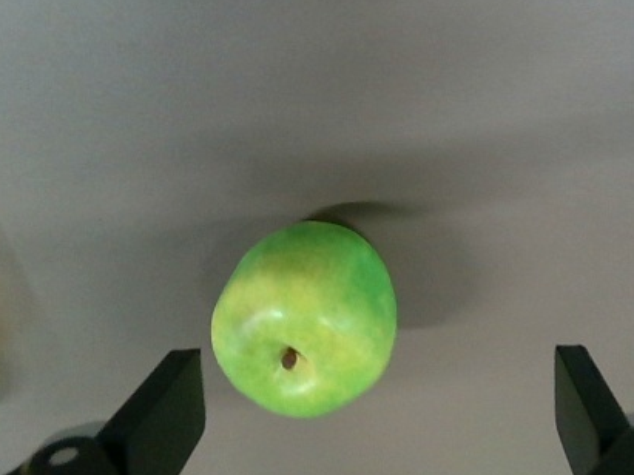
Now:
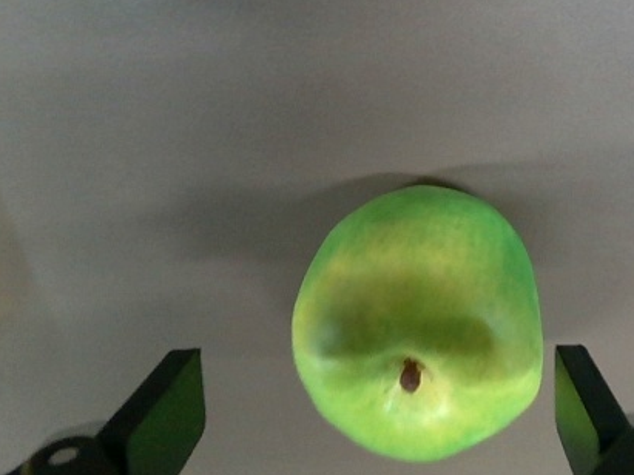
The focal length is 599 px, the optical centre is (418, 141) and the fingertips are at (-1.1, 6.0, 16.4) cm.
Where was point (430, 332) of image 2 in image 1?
[293, 328]
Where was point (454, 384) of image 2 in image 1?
[315, 363]
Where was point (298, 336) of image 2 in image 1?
[214, 334]
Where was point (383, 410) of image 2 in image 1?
[273, 382]
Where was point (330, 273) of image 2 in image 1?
[231, 290]
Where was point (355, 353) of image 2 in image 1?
[249, 344]
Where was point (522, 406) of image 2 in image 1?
[371, 377]
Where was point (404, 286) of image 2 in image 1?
[275, 298]
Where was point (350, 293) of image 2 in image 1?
[243, 304]
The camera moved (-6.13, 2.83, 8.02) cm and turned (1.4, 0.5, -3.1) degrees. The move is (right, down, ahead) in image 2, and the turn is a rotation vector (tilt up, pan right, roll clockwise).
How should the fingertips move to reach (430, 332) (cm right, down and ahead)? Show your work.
Match in image 1: (293, 328)
Lens distortion: small
Without the rotation = (293, 328) rotated by (-1.4, -0.5, 3.1) degrees = (276, 337)
Parallax in x = 276 - 430 = -154 px
Pixels from centre = 276 - 418 = -142 px
Depth = (focal length * move right - pixels from centre * move ahead) / parallax = (599 * (-6.13) - (-142) * 8.02) / (-154) = (-3671.87 - (-1138.84)) / (-154) = -2533.03 / (-154) = 16.4 cm
Right of the camera = (x - centre x) * depth / focal length = (430 - 418) * 16.4 / 599 = 0.3 cm
Down from the camera = (y - centre y) * depth / focal length = (332 - 141) * 16.4 / 599 = 5.2 cm
Offset = (right, down, depth) - fingertips = (0.3, 5.2, 16.4) - (-1.1, 6.0, 16.4) = (1.4, -0.8, 0.0) cm
Between the fingers? yes
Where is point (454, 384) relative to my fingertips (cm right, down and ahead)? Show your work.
Match in image 1: (315, 363)
Lens distortion: small
Without the rotation = (315, 363) rotated by (-1.4, -0.5, 3.1) degrees = (296, 374)
Parallax in x = 296 - 454 = -158 px
Pixels from centre = 296 - 418 = -122 px
Depth = (focal length * move right - pixels from centre * move ahead) / parallax = (599 * (-6.13) - (-122) * 8.02) / (-158) = (-3671.87 - (-978.44)) / (-158) = -2693.43 / (-158) = 17.0 cm
Right of the camera = (x - centre x) * depth / focal length = (454 - 418) * 17.0 / 599 = 1.0 cm
Down from the camera = (y - centre y) * depth / focal length = (384 - 141) * 17.0 / 599 = 6.9 cm
Offset = (right, down, depth) - fingertips = (1.0, 6.9, 17.0) - (-1.1, 6.0, 16.4) = (2.1, 0.9, 0.6) cm
Between the fingers? maybe
